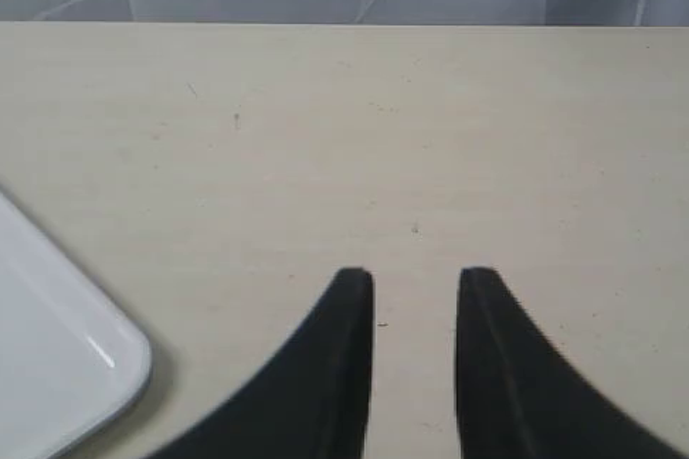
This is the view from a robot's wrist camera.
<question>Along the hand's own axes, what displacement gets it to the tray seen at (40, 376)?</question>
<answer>left 0.167m, down 0.140m, forward 0.158m</answer>
